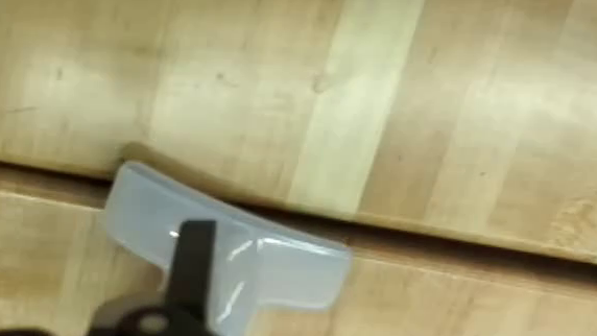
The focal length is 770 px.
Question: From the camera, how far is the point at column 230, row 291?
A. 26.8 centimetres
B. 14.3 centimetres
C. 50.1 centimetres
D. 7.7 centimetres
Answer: A.

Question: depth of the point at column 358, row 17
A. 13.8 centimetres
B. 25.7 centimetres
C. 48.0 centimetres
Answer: B.

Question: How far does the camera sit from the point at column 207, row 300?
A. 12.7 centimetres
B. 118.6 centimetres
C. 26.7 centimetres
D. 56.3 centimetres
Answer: A.

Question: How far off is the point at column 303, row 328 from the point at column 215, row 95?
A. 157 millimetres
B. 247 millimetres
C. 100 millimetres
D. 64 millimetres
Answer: C.

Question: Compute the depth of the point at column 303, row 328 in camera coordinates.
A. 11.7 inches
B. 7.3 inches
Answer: A.

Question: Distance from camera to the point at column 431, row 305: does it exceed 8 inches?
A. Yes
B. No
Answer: A.

